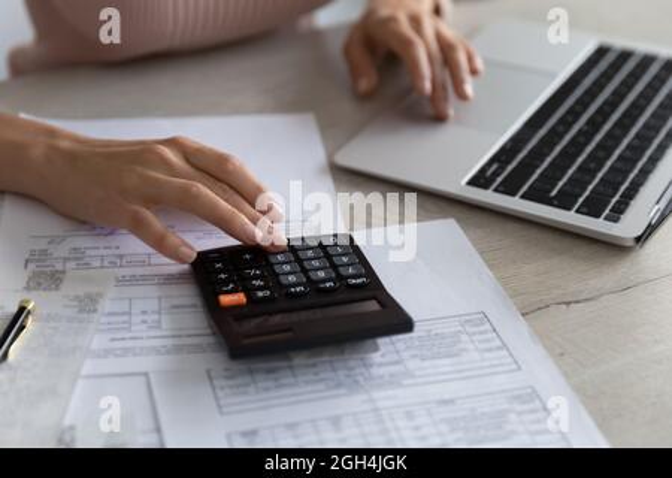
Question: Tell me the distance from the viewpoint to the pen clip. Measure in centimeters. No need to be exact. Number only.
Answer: 77

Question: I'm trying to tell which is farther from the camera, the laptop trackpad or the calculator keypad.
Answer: laptop trackpad

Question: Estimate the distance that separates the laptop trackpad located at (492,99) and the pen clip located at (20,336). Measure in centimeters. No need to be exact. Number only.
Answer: 42

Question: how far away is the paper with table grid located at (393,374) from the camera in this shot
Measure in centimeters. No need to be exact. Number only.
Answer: 75

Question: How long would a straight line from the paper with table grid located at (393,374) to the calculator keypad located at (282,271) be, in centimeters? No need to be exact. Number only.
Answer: 10

